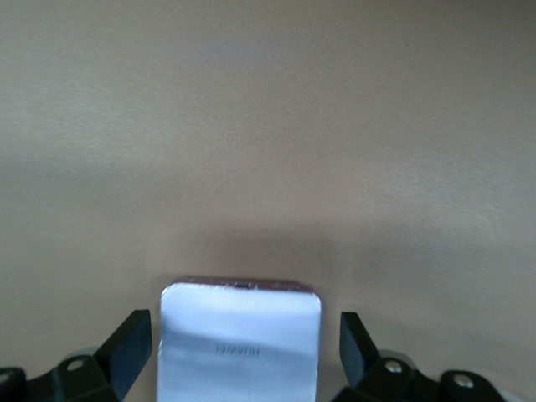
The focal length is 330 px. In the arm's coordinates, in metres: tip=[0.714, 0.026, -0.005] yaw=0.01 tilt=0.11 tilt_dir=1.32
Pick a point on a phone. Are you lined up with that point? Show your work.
Phone: pixel (240, 343)
Where the gripper would land: (248, 320)
Error right in the picture ≈ -0.003 m
Error up in the picture ≈ -0.007 m
Picture right, in the arm's axes = (cos(yaw), sin(yaw)) = (cos(0.01), sin(0.01)) = (1.000, 0.010)
Picture up, in the arm's axes = (-sin(yaw), cos(yaw)) = (-0.010, 1.000)
Move = error right × picture right + error up × picture up = -0.003 × (1.000, 0.010) + (-0.007) × (-0.010, 1.000) = (-0.003, -0.007) m
Goal = tip + move = (0.714, 0.026) + (-0.003, -0.007) = (0.711, 0.019) m
Length of the move = √((-0.003)² + (-0.007)²) = 0.008 m
Lined up (within 0.02 m)? 0.008 < 0.02, so yes
